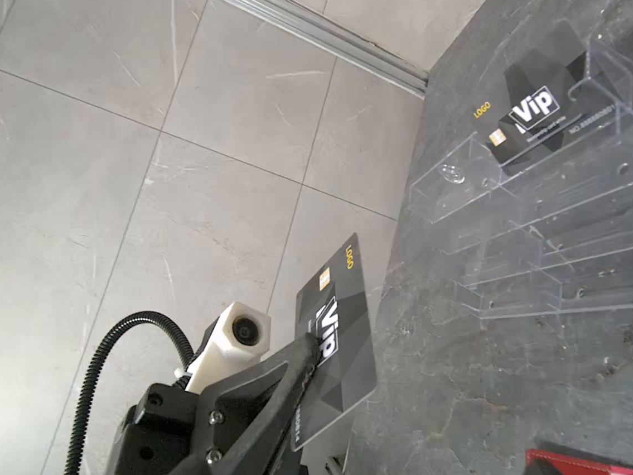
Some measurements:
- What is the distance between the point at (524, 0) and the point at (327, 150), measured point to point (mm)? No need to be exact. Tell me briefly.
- Looks like 401 mm.
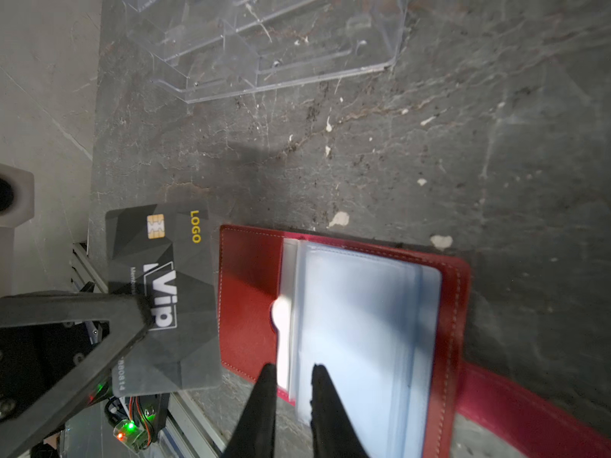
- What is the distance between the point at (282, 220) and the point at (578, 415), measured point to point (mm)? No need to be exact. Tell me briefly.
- Looks like 152 mm.
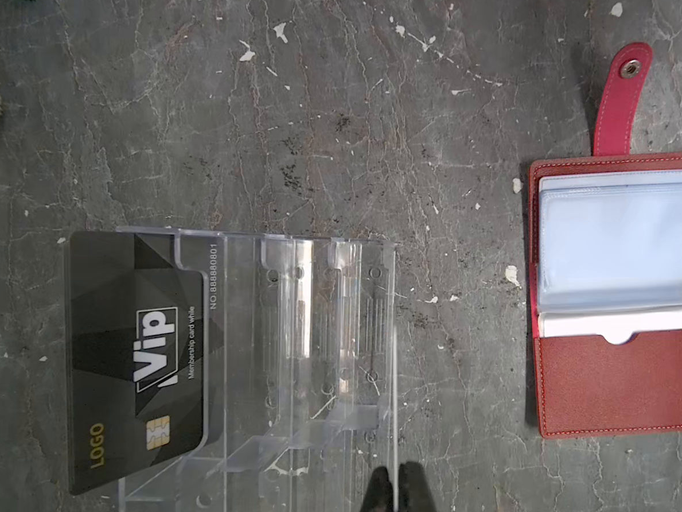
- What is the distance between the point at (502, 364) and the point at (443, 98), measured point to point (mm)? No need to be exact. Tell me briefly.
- Looks like 158 mm.
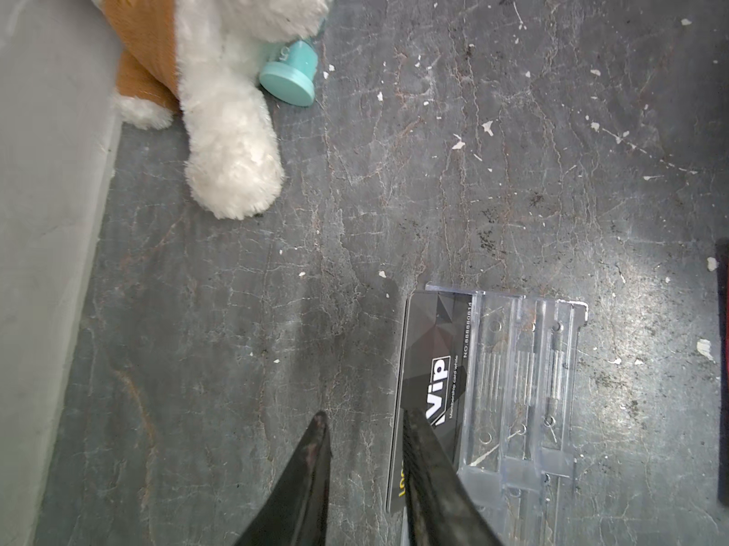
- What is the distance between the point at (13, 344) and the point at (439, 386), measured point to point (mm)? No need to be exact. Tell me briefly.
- Looks like 394 mm.
